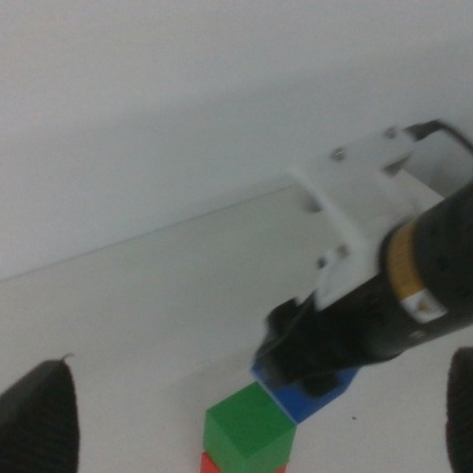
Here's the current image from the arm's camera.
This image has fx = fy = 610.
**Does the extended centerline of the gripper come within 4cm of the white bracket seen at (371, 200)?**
nope

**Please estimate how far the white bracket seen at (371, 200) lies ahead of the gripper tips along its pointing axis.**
roughly 180mm

